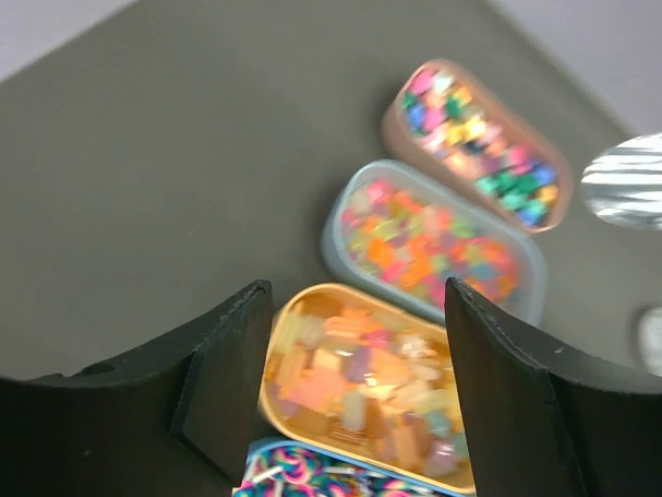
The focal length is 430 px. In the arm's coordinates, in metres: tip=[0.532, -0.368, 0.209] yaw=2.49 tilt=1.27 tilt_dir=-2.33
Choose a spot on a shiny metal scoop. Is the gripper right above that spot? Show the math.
Shiny metal scoop: pixel (640, 185)
Going straight down, the gripper lands at: (279, 346)
Offset right in the image ≈ 0.189 m
Offset up in the image ≈ 0.088 m
Image right, in the arm's axes = (cos(yaw), sin(yaw)) = (cos(2.49), sin(2.49)) = (-0.795, 0.606)
Image up, in the arm's axes = (-sin(yaw), cos(yaw)) = (-0.606, -0.795)
Move = offset right × image right + offset up × image up = 0.189 × (-0.795, 0.606) + 0.088 × (-0.606, -0.795) = (-0.204, 0.045) m
Goal = tip + move = (0.532, -0.368) + (-0.204, 0.045) = (0.328, -0.323) m
Length of the move = √((-0.204)² + 0.045²) = 0.209 m
Lined up (within 0.02 m)? 0.209 ≥ 0.02, so no
